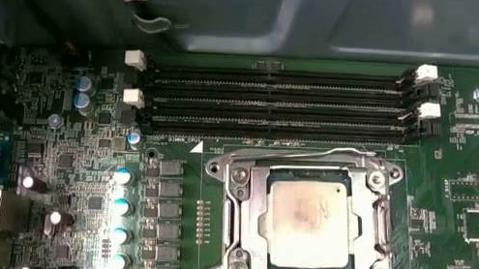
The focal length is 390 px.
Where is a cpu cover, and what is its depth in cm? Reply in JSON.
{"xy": [242, 213], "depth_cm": 18.7}
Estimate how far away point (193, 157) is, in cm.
19.6
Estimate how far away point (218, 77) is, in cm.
20.0
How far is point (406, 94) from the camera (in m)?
0.200
